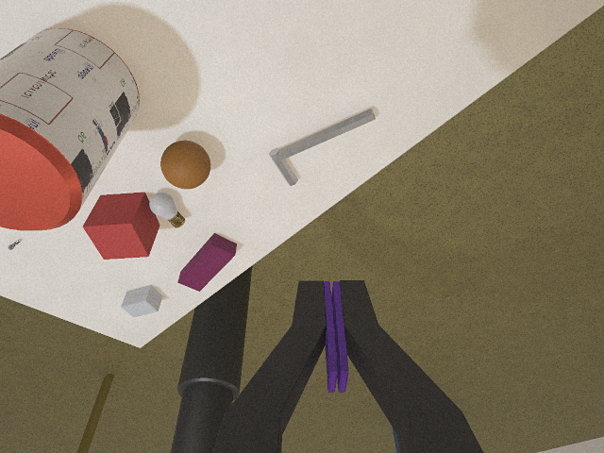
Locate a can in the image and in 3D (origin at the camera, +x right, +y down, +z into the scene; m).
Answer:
(58, 125), at (-0.116, -0.049, 0.185)

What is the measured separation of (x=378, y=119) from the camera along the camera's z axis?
0.942ft

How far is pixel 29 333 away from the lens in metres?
2.10

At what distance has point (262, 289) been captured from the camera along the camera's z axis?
6.104ft

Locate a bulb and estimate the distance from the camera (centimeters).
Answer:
(166, 209), 32.1 centimeters

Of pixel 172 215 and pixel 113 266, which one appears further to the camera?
pixel 113 266

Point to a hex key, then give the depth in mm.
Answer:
(314, 141), 289 mm

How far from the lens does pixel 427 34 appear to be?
24.7 centimetres

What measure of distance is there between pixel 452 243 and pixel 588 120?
64.7 centimetres

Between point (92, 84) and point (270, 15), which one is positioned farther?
point (270, 15)

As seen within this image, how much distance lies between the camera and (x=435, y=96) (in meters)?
0.28

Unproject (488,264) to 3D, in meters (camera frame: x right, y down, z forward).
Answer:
(0.847, 0.174, 1.760)

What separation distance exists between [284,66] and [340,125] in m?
0.06

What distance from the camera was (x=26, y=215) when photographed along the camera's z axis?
0.660 feet

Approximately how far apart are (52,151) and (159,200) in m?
0.14

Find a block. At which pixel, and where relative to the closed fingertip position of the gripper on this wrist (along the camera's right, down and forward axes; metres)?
[122,226], offset (-0.150, -0.021, 0.182)

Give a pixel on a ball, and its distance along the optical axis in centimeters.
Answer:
[185, 164], 27.3 centimeters

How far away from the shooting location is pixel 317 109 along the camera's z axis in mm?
281

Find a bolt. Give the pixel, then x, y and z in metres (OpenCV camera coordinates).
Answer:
(14,244), at (-0.273, 0.017, 0.368)

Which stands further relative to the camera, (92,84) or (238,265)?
(238,265)

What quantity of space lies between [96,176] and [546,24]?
0.943ft

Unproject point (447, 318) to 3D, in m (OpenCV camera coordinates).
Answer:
(0.776, 0.490, 2.061)

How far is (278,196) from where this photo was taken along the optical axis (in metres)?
0.34
